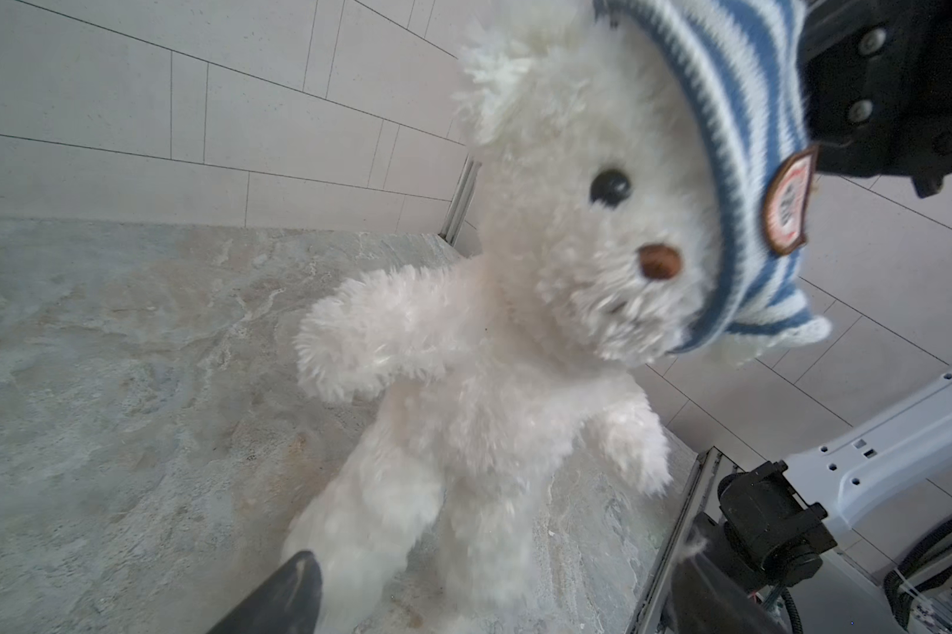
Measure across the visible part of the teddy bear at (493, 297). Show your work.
Actual span ~ 19.2 cm
Opposite edges: (308, 312), (795, 273)
Span in the image = sqrt((795 - 308)**2 + (312 - 273)**2) = 489 px
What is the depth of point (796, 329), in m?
0.139
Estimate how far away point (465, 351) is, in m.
0.190
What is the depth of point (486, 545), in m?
0.241
